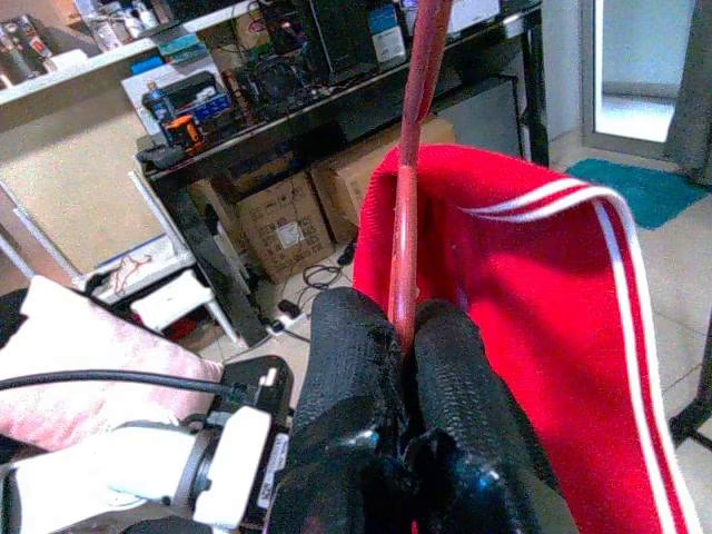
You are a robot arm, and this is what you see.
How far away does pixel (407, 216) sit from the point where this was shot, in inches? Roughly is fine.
4
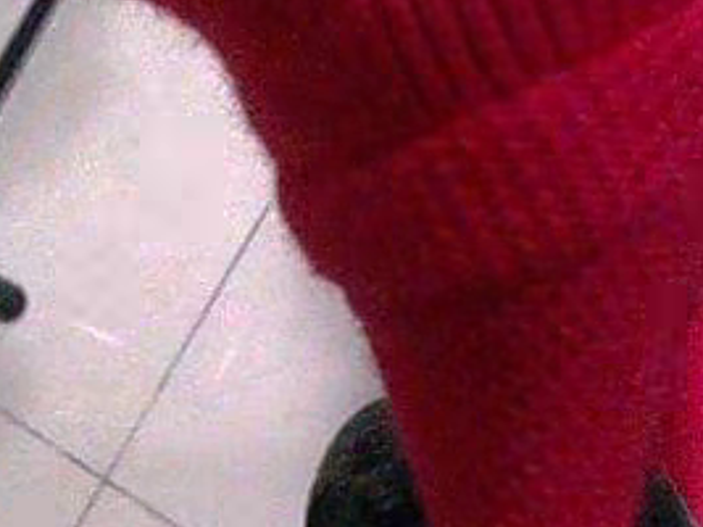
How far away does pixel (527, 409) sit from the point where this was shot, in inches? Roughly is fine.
2
